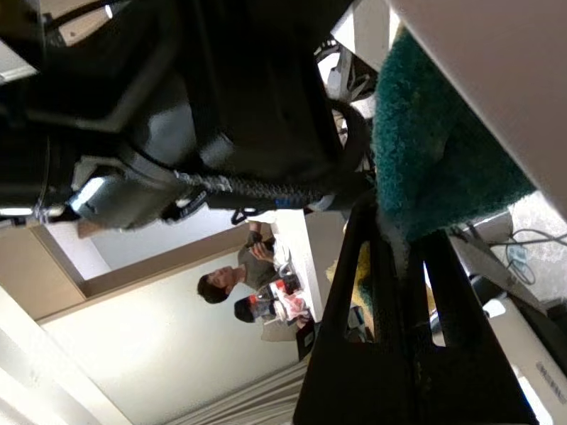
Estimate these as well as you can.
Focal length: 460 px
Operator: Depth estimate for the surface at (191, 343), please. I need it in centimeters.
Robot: 426.9 centimeters
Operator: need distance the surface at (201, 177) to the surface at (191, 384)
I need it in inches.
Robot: 189.6 inches
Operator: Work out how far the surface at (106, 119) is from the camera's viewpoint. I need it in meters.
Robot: 0.189 meters
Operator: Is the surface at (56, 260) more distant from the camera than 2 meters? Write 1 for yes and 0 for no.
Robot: 1
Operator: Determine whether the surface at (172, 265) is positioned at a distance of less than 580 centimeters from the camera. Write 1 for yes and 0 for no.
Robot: 1
